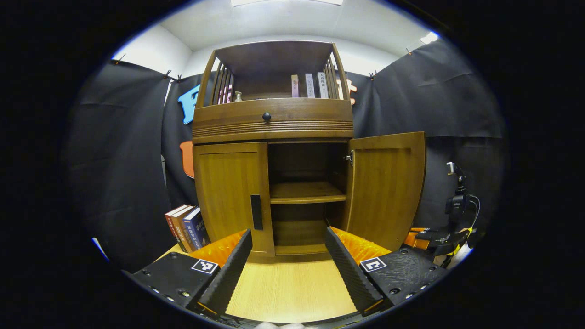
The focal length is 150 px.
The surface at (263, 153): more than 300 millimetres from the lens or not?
Yep
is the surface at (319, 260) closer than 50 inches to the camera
Yep
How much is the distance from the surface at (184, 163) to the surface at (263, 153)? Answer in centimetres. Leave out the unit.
80.4
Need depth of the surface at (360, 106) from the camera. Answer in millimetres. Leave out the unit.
1026
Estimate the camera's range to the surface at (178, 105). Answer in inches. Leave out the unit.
32.1
